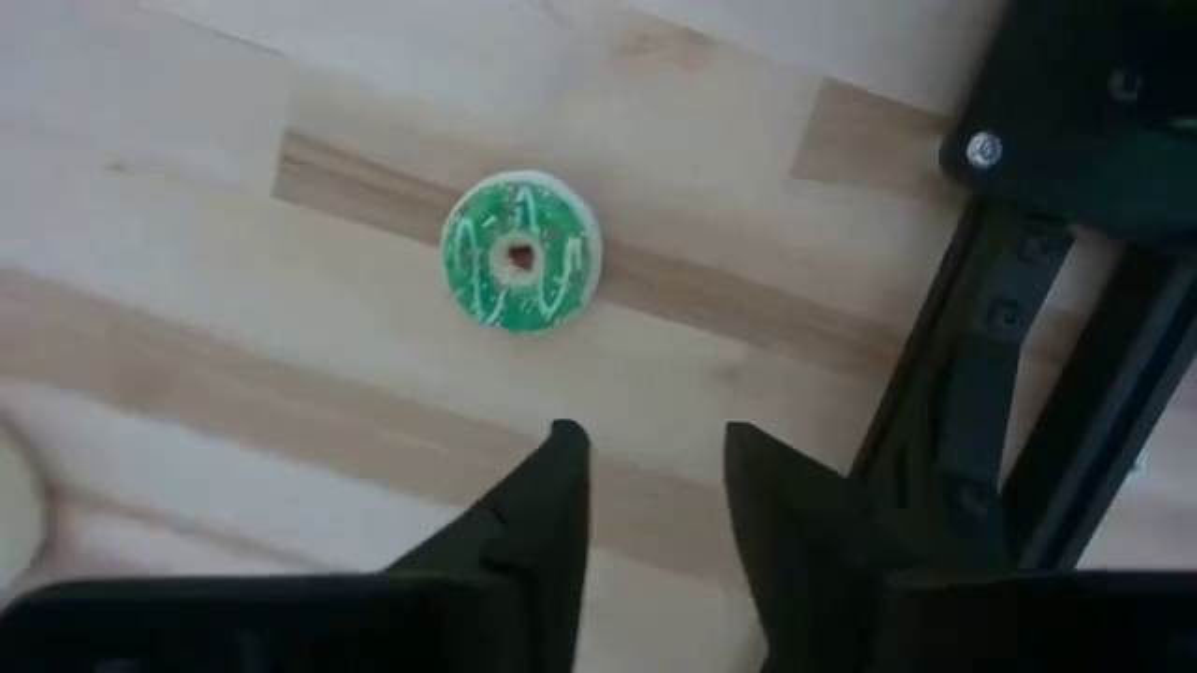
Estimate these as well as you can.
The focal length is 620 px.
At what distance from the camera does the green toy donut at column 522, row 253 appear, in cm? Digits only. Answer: 18.3
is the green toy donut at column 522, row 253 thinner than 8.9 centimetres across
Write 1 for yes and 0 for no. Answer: 1
